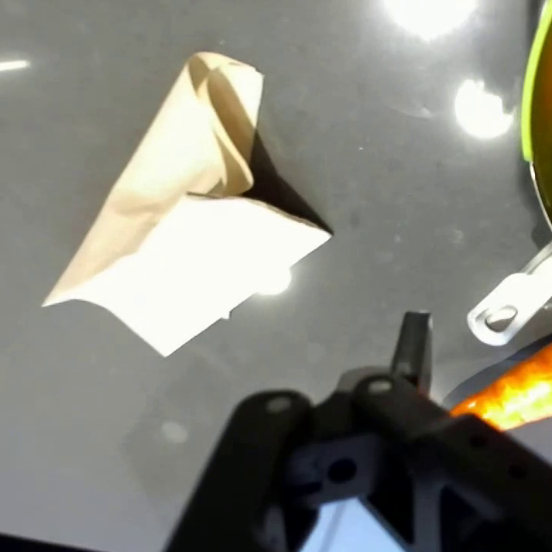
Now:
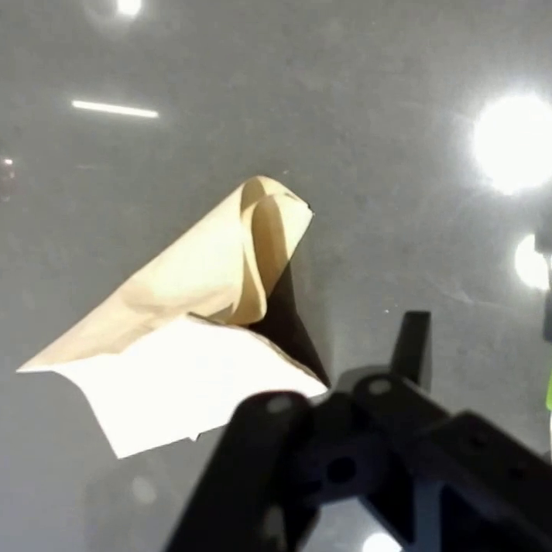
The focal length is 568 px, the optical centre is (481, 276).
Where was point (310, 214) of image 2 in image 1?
[260, 76]
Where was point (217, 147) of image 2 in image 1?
[145, 35]
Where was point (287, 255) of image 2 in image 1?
[252, 122]
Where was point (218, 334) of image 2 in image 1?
[219, 207]
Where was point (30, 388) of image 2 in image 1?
[58, 318]
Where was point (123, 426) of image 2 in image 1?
[156, 324]
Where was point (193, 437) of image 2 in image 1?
[225, 316]
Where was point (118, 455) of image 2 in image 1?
[163, 354]
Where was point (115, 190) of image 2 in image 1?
[59, 110]
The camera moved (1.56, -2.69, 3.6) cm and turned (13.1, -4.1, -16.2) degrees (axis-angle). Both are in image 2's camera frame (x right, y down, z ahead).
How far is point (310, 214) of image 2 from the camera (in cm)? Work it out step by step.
Match in image 1: (260, 76)
Lens distortion: small
With the camera's turn undone = (260, 76) rotated by (-13.1, 4.1, 16.2) degrees = (358, 171)
Shift in x = 358 − 310 = 48 px
Pixels from centre = 358 − 481 = -123 px
Depth = (focal length × move right − pixels from centre × move ahead) ÷ shift = (568 × 1.56 − (-123) × 3.6) ÷ 48 = (886.08 − (-442.8)) ÷ 48 = 1328.88 ÷ 48 = 27.7 cm
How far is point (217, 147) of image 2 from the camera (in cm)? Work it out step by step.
Match in image 1: (145, 35)
Lens distortion: small
With the camera's turn undone = (145, 35) rotated by (-13.1, 4.1, 16.2) degrees = (275, 113)
Shift in x = 275 − 217 = 58 px
Pixels from centre = 275 − 481 = -206 px
Depth = (focal length × move right − pixels from centre × move ahead) ÷ shift = (568 × 1.56 − (-206) × 3.6) ÷ 58 = (886.08 − (-741.6)) ÷ 58 = 1627.68 ÷ 58 = 28.1 cm
